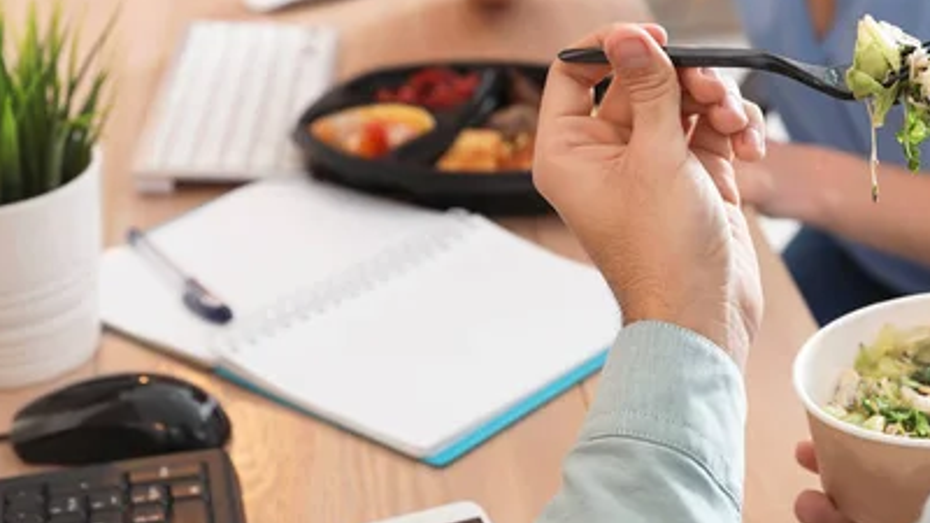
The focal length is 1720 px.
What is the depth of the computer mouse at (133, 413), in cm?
101.6
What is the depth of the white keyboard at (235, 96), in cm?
149.6
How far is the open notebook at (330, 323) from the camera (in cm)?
117.3
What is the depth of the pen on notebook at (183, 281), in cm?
118.1
